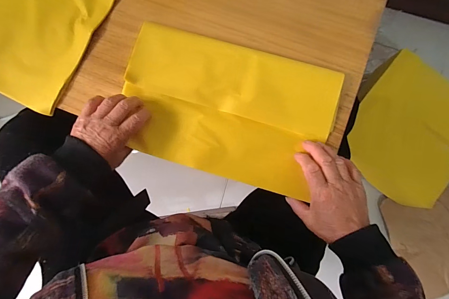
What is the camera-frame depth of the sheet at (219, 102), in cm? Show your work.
Edges: (124, 74), (329, 135)
Real size across the view ≈ 32.8 cm
Size in the image = √((329 - 124)² + (135 - 74)²) = 214 px
Focal length ≈ 270 px
Depth = focal length × real size / size in the image = 270 × 32.8 / 214 = 41.4 cm
